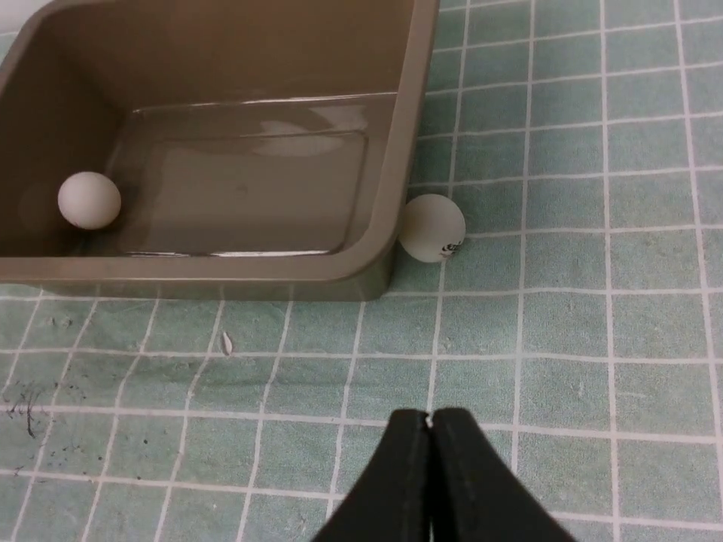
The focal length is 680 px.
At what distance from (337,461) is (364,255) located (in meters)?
0.124

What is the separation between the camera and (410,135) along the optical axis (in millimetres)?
351

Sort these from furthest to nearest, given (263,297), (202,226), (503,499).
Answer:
1. (202,226)
2. (263,297)
3. (503,499)

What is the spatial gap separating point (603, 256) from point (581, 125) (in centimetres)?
9.9

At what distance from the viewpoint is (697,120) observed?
0.408 meters

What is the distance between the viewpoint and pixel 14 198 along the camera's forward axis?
48.5 centimetres

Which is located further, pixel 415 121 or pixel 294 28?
pixel 294 28

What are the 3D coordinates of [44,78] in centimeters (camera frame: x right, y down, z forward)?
(-22.5, -13.7, 50.8)

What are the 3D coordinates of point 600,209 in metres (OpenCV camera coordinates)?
(0.142, -0.037, 0.399)

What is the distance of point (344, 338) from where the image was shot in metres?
0.413

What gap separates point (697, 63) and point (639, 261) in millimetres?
150

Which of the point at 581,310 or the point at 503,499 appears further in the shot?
the point at 581,310

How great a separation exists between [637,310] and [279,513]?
0.223m

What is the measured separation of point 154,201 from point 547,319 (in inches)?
12.10

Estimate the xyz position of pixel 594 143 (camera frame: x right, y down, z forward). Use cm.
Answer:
(14.7, -8.1, 42.4)

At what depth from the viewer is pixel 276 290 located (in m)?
0.408

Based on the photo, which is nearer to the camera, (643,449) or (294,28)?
(643,449)

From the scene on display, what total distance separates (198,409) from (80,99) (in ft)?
0.879

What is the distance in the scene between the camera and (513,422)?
35.3 centimetres

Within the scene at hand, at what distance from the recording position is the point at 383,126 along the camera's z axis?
0.487 metres

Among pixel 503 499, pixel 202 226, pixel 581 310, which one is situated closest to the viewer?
pixel 503 499

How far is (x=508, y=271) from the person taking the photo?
1.309 feet

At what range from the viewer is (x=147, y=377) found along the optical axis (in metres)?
0.443
